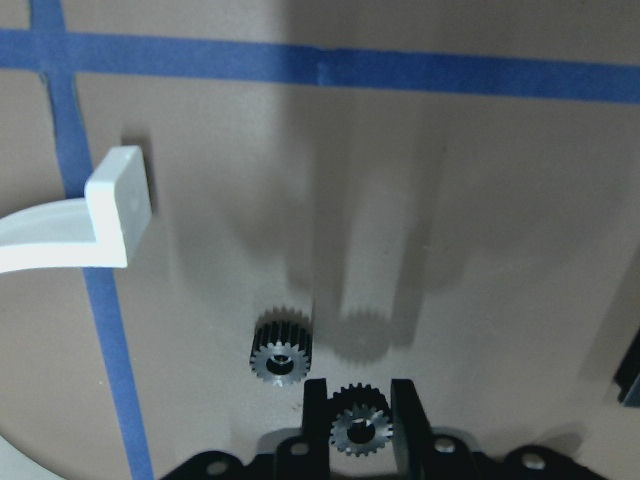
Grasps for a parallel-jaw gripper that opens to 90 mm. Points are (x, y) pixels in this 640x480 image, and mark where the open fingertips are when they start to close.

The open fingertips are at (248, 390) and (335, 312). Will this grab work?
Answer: Yes

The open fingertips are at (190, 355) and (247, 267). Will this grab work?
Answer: No

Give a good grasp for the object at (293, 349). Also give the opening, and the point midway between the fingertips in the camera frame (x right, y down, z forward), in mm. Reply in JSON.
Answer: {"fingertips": [[220, 342], [341, 353]], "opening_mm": 44, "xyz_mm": [-15, 38, 167]}

